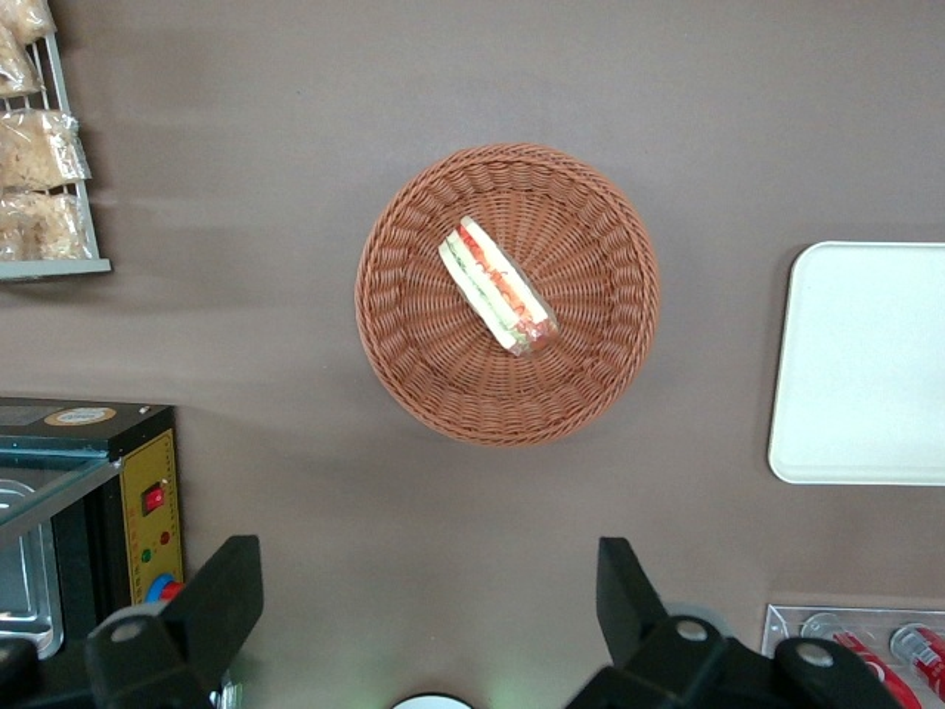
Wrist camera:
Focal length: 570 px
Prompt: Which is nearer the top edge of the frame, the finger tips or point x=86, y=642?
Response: the finger tips

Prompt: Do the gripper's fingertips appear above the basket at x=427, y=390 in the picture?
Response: no

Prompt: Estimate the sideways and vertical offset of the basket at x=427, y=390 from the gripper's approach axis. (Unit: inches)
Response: 1.4 inches left / 2.0 inches down

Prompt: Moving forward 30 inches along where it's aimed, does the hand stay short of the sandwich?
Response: no

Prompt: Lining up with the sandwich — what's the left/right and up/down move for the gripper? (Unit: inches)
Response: 1.2 inches right / 2.4 inches up

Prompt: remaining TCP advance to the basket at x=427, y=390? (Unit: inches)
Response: 17.1 inches

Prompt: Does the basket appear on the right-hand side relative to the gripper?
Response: no

